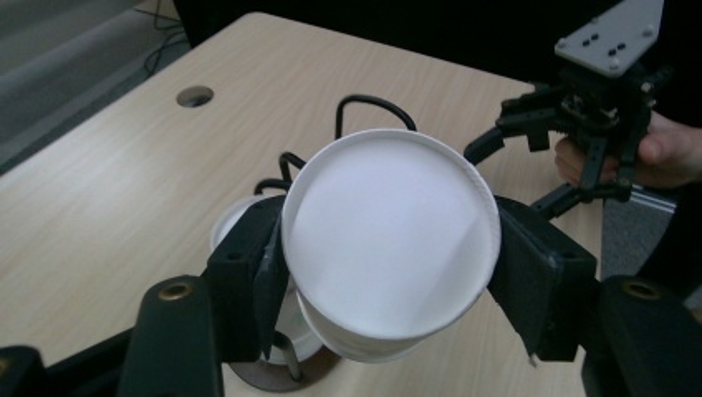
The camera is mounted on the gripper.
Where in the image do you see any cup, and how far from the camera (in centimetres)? (389,240), 9 cm
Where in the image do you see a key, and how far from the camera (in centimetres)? not in frame
